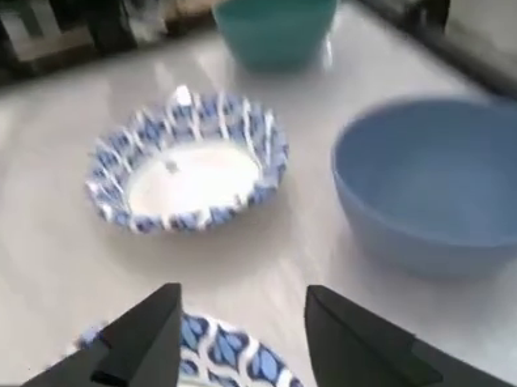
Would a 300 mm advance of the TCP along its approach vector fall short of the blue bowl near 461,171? no
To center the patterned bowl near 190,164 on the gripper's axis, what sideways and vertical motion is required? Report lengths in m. Move 0.024 m left and 0.035 m down.
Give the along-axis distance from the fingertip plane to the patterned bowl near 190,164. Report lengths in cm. Close to 34.0 cm.
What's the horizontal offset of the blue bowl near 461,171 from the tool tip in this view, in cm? I'd say 19.8 cm right.
